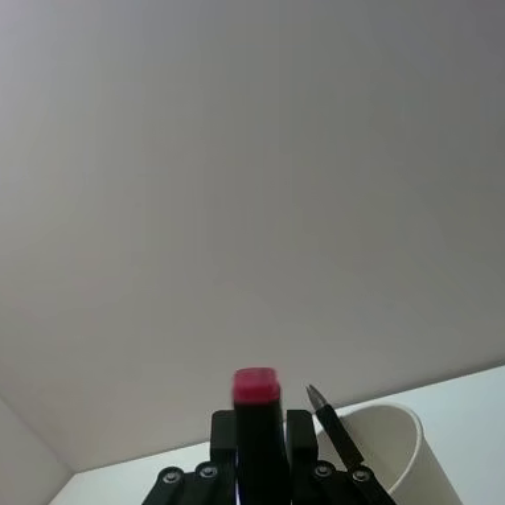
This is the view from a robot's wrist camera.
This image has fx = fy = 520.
The real width of the red cap is roughly 0.5 inches.
Of the white paper cup and the red cap, the one in front from the camera's view is the red cap.
The estimated depth of the black pen near (333, 421) from the camera is 12.4 inches.
The 3D distance between the white paper cup near (386, 432) and the red cap near (254, 386) comes to 7.4 inches.
